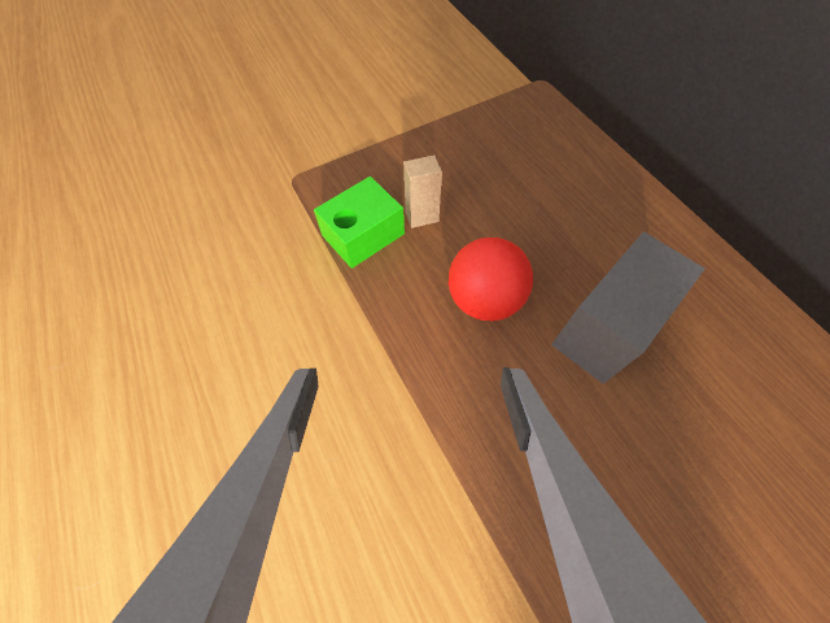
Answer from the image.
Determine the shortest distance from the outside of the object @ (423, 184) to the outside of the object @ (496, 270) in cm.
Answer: 6.6
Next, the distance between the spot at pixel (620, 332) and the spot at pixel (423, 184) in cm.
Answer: 21.2
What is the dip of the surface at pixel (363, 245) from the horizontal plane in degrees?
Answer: 90
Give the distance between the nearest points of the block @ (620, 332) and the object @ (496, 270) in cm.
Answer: 3.8
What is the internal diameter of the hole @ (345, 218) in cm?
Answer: 2.3
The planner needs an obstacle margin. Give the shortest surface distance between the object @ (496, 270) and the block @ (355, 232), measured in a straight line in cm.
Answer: 7.4
